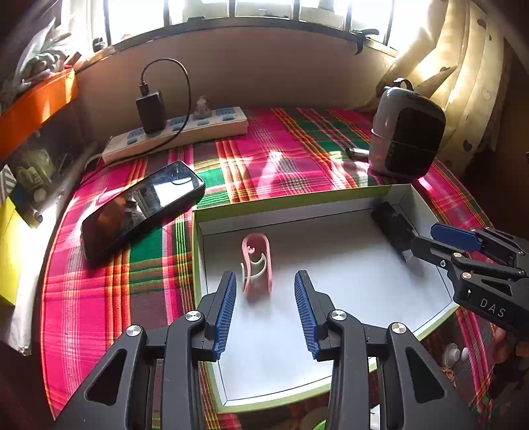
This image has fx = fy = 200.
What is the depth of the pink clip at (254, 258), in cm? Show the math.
Real span ≈ 4.3 cm
Edge pixels: (253, 233), (257, 286)
Span in pixels = √((257 − 253)² + (286 − 233)²) = 53 px
Distance from the camera = focal length × real span ÷ span in pixels = 200 × 4.3 ÷ 53 = 16.2 cm
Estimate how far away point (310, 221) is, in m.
0.198
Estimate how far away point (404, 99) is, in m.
0.168
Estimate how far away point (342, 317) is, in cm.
7.5
